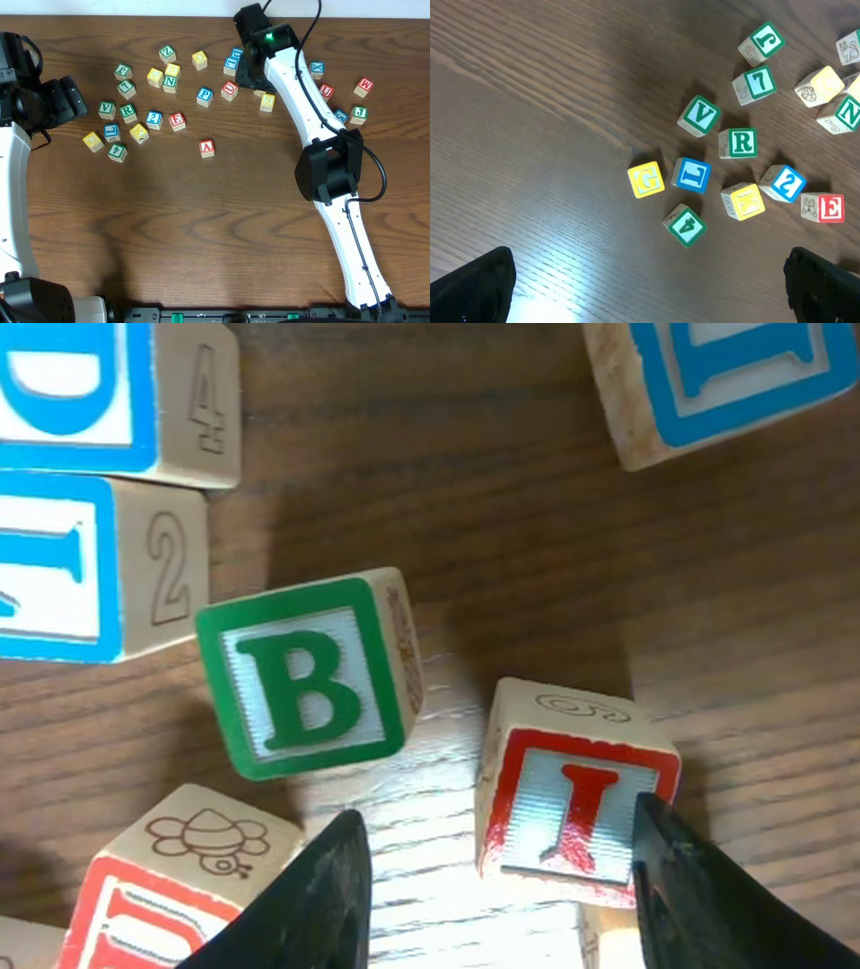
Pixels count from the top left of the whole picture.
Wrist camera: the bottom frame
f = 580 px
How far apart are the jaw tips and the red-edged bee block seen at column 184, row 864? A rough figure will do. approx. 6 cm
